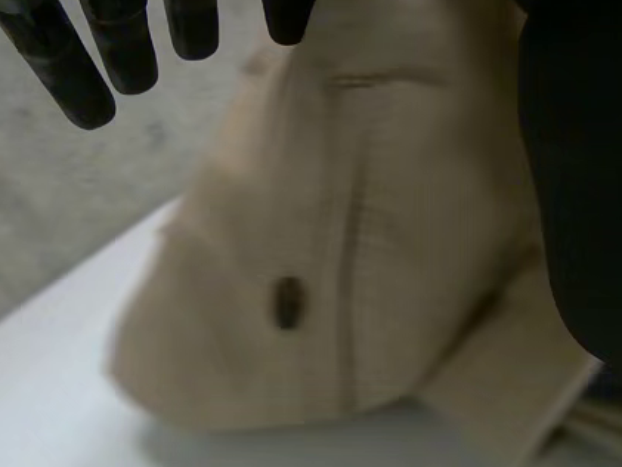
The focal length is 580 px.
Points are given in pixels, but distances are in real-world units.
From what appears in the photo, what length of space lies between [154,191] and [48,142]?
12.6 centimetres

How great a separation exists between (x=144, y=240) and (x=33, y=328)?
0.14 metres

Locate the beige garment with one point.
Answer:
(334, 226)

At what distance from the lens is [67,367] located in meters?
0.35

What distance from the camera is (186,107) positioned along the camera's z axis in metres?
0.69

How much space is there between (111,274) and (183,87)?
0.957ft

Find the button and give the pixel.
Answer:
(287, 302)

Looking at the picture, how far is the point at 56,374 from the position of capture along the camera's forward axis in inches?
13.41

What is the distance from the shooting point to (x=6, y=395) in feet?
1.13

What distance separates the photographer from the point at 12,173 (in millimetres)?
562

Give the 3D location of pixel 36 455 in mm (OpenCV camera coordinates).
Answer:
(-132, 107, 271)

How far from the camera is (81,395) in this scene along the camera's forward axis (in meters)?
0.31

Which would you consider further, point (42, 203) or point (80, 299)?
point (42, 203)

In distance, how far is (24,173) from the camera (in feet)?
1.87

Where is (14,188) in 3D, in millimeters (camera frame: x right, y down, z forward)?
(-290, -44, 563)

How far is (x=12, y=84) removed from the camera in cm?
56.0

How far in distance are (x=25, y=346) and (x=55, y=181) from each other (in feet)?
0.76
